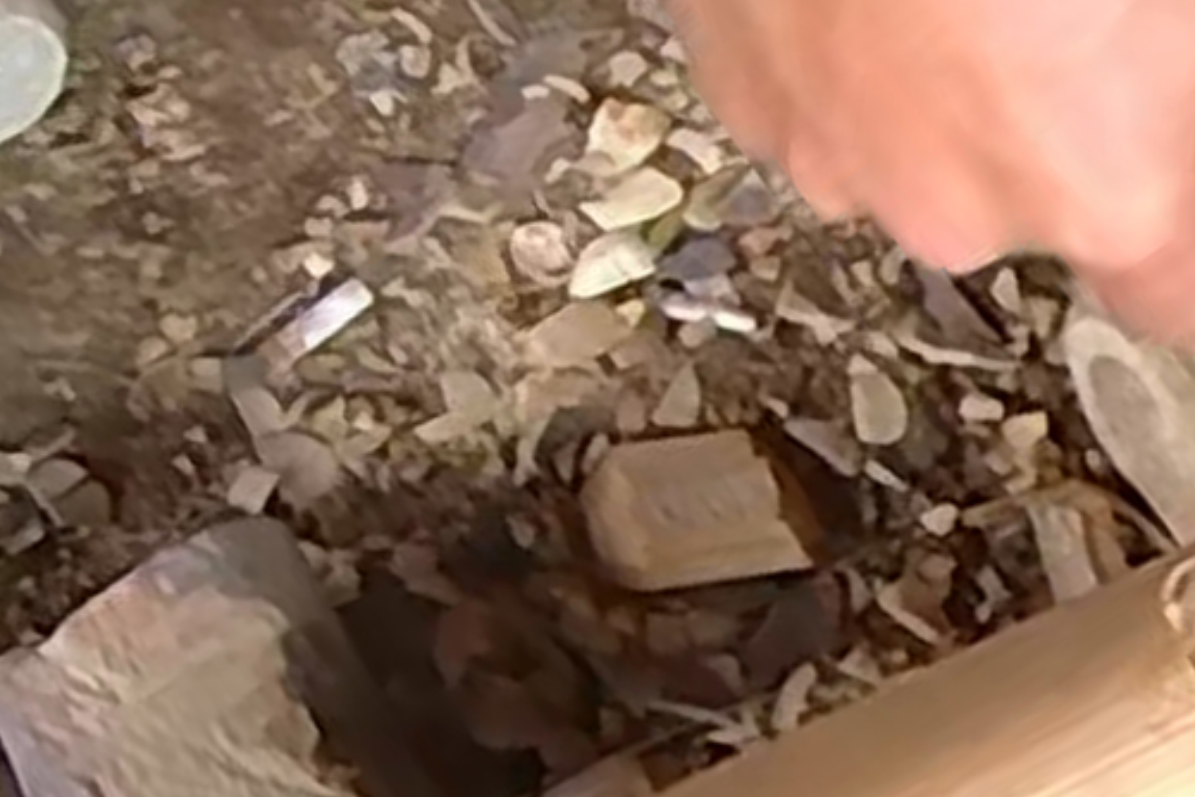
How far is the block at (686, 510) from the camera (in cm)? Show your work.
Edge pixels: (584, 525), (808, 494)
Actual span ≈ 5.4 cm
Span in the image = √((808 - 584)² + (525 - 494)²) = 226 px
Focal length ≈ 1870 px
Distance = focal length · actual span / span in the image = 1870 · 5.4 / 226 = 44.7 cm
